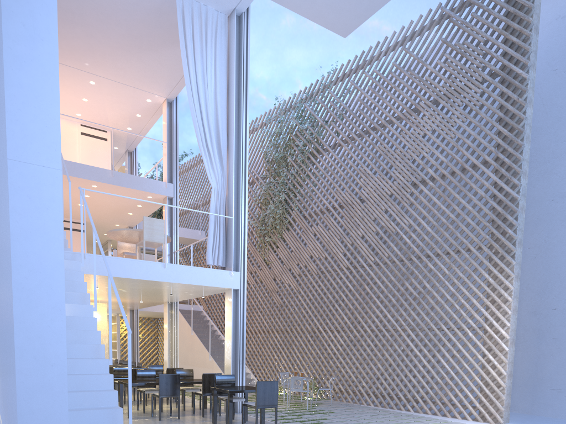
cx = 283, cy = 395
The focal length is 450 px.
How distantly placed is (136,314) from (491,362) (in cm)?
556

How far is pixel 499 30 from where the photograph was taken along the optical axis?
4.08 meters

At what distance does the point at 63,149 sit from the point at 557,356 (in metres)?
6.79

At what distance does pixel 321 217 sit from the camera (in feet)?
19.4

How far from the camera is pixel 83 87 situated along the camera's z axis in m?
5.48

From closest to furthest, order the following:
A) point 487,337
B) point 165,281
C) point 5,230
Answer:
1. point 5,230
2. point 165,281
3. point 487,337

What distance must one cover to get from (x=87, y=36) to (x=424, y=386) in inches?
196

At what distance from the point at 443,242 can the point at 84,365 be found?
364 cm

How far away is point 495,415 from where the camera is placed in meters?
4.29

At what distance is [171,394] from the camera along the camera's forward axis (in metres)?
4.06

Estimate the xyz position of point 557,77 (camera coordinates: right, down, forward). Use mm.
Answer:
(2819, -3260, 4661)

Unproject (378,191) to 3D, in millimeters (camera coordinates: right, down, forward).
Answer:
(1095, -2319, 5194)

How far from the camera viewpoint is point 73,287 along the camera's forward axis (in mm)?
3335

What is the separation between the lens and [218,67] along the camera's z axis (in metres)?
4.22

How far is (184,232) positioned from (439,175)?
15.7 ft

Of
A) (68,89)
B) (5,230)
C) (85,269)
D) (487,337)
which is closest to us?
(5,230)

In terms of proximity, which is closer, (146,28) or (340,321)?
(146,28)

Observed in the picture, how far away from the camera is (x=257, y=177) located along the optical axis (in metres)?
7.03

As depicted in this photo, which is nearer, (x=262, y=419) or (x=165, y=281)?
(x=262, y=419)

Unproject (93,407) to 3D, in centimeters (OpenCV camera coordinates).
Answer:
(-110, 8, 263)

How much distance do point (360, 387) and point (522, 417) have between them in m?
1.78

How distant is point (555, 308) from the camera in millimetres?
4765

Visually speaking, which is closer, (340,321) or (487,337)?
(487,337)
